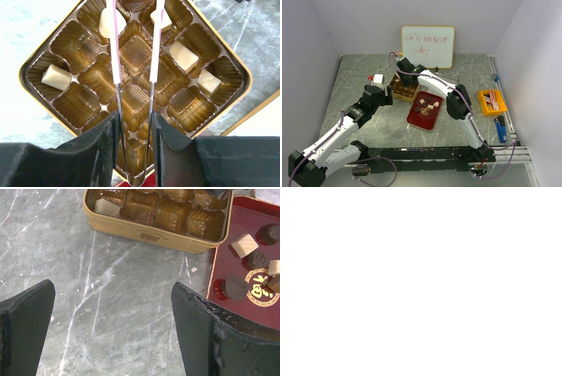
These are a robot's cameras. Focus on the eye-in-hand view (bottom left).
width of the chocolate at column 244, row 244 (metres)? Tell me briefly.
The breadth of the chocolate at column 244, row 244 is about 0.029 metres.

